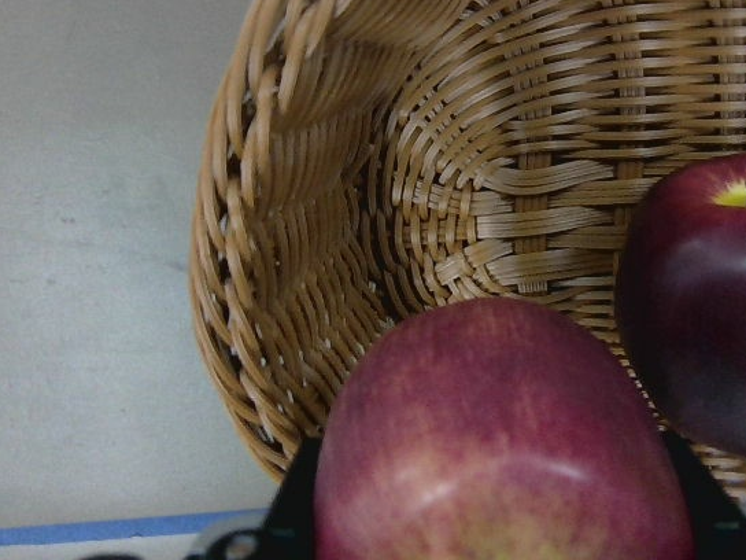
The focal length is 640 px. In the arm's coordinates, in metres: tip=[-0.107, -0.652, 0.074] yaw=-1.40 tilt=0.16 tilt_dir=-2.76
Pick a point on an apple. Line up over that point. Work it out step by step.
Apple: pixel (490, 433)
Spot straight below the gripper: (465, 333)
Gap right in the picture ≈ -0.002 m
Gap up in the picture ≈ 0.027 m (measured in the arm's xy plane; from this camera angle, the point appears below the landing spot)
Picture right, in the arm's axes = (cos(yaw), sin(yaw)) = (cos(-1.40), sin(-1.40)) = (0.170, -0.985)
Picture up, in the arm's axes = (-sin(yaw), cos(yaw)) = (0.985, 0.170)
Move = gap right · picture right + gap up · picture up = -0.002 · (0.170, -0.985) + 0.027 · (0.985, 0.170) = (0.026, 0.007) m
New position = tip + move = (-0.107, -0.652) + (0.026, 0.007) = (-0.081, -0.645) m
Distance to move = √(0.026² + 0.007²) = 0.027 m
Lined up before moving (within 0.02 m)? 0.027 ≥ 0.02, so no
